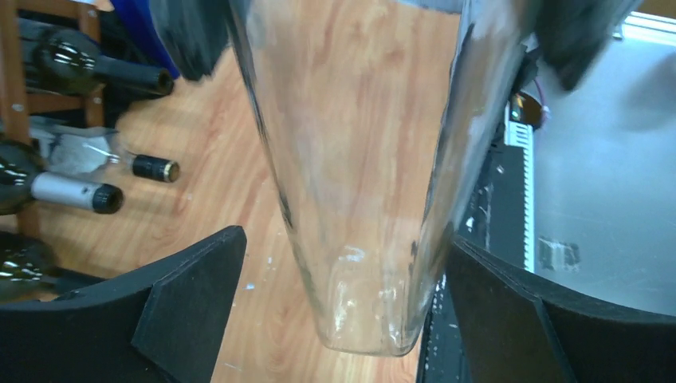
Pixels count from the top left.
Would shifting the gripper to the right, as the camera sees it, shrink its sideways misalignment with the dark bottle at (x=31, y=273)? Answer: no
Where should a highlight box go to cover the wine rack at (x=20, y=103), right or left? Answer: left
